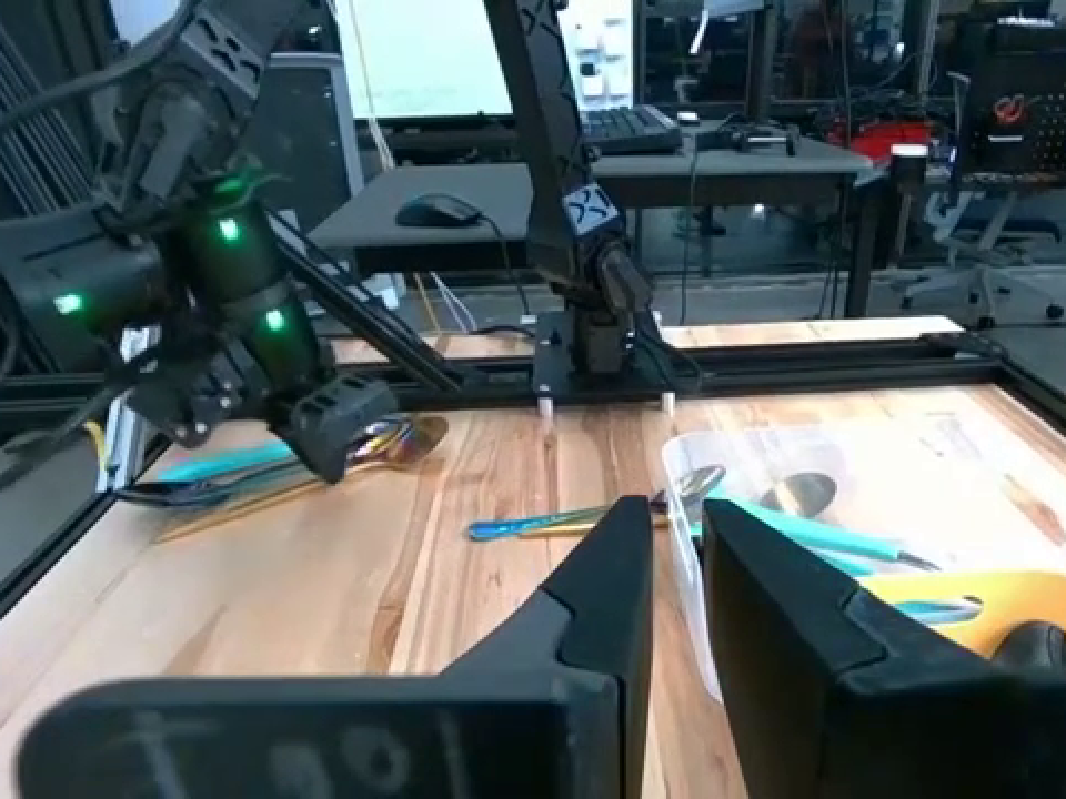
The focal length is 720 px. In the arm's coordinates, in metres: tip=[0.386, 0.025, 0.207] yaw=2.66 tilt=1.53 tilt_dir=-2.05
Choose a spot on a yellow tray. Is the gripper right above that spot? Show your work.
Yellow tray: at (1002, 600)
Spot straight below the gripper: below the picture
Offset right in the picture ≈ 0.155 m
Offset up in the picture ≈ 0.158 m
Picture right, in the arm's axes = (cos(yaw), sin(yaw)) = (cos(2.66), sin(2.66)) = (-0.886, 0.463)
Picture up, in the arm's axes = (-sin(yaw), cos(yaw)) = (-0.463, -0.886)
Move = offset right × picture right + offset up × picture up = 0.155 × (-0.886, 0.463) + 0.158 × (-0.463, -0.886) = (-0.210, -0.068) m
Target = tip + move = (0.386, 0.025) + (-0.210, -0.068) = (0.176, -0.043) m
Distance to move = √((-0.210)² + (-0.068)²) = 0.221 m
Lined up (within 0.02 m)? 0.221 ≥ 0.02, so no
